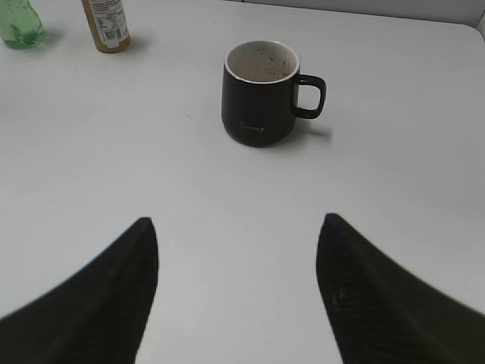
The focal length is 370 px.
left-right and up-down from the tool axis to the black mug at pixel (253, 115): 19 mm to the right, 39 mm down
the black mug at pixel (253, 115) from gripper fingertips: 284 mm
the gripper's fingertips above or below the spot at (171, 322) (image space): above
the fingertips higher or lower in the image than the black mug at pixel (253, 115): lower
